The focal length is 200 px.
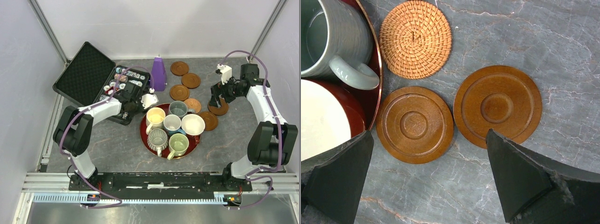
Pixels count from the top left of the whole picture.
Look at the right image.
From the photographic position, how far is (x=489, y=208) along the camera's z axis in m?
0.298

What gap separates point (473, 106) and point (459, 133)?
0.044 m

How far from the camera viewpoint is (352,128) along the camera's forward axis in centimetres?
20.7

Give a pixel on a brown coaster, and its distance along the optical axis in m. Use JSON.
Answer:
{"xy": [497, 106], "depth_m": 0.266}

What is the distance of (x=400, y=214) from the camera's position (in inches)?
12.18

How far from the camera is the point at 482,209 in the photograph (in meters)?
0.299

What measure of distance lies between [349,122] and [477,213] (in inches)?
8.78

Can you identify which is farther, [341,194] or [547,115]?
[547,115]

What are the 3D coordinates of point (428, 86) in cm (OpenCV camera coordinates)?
(-3.1, -3.4, 27.5)

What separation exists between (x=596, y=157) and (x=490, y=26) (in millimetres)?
216

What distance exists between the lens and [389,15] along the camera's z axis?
257mm

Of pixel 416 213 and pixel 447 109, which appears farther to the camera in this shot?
pixel 416 213

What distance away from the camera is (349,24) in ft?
0.690

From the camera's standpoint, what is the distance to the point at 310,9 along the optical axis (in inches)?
9.42

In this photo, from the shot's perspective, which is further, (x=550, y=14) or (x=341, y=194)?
(x=550, y=14)

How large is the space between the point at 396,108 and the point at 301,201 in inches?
8.36

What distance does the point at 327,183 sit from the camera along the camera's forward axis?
81 millimetres

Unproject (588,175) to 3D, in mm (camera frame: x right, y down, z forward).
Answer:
(47, 22, 73)
